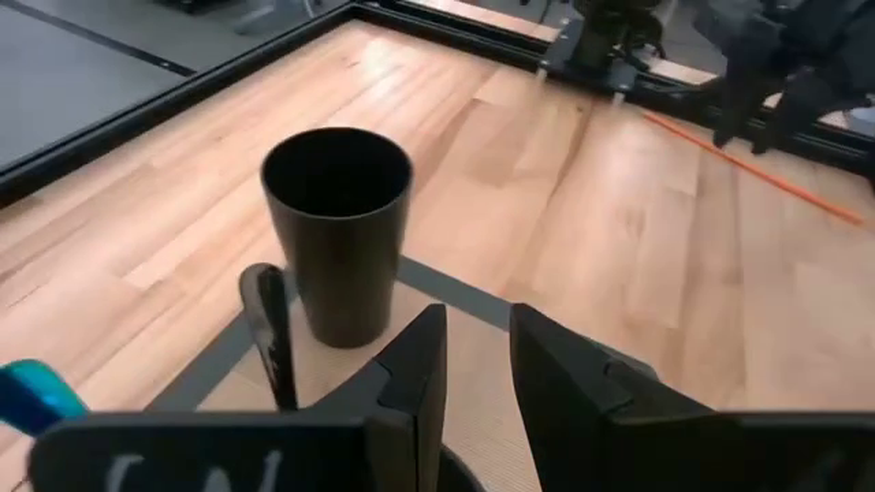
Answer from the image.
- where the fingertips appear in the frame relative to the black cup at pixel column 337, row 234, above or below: below
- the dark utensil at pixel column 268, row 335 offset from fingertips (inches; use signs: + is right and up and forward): -3.3, -1.7, 2.7
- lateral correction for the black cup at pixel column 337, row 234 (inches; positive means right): -2.4
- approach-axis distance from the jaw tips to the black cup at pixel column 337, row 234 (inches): 4.1
